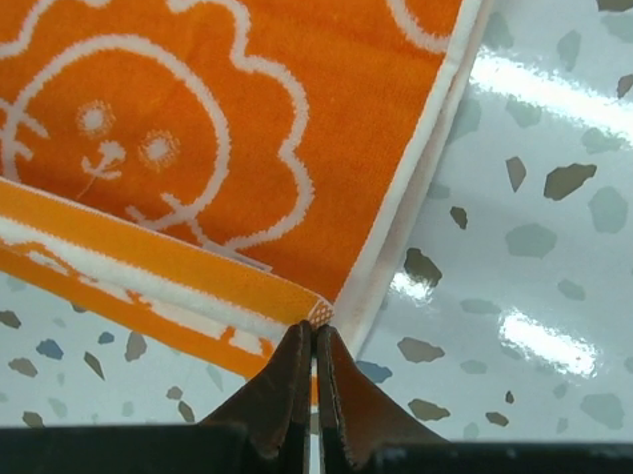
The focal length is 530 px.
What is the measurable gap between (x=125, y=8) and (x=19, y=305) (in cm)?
17.9

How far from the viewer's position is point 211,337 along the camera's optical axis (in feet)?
0.86

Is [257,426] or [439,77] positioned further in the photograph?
[439,77]

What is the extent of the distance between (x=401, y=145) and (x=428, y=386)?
0.11 m

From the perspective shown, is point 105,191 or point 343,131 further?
point 105,191

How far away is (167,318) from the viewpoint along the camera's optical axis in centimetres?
26.7

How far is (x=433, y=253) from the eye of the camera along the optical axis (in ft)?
0.75

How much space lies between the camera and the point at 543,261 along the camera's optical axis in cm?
21.6

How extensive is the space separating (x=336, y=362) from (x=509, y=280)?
0.14m

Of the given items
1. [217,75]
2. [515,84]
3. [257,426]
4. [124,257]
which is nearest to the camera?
[257,426]

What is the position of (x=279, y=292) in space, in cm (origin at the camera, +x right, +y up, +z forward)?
(-1.1, -1.7, 15.7)

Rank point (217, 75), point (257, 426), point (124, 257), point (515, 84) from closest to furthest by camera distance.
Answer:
point (257, 426)
point (124, 257)
point (515, 84)
point (217, 75)

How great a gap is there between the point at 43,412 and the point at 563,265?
0.30 metres

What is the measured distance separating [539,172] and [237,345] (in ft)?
0.52

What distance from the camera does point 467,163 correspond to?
0.713ft

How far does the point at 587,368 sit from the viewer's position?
219 mm

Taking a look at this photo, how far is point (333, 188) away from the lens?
0.734ft

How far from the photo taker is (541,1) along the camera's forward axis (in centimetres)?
19.9

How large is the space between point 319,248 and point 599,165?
0.380 feet

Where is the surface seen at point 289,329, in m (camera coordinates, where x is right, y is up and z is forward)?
(-0.007, -0.025, 0.138)

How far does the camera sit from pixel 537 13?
200mm

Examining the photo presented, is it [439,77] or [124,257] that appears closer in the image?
[124,257]

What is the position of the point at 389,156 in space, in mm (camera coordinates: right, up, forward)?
(30, 33, 217)
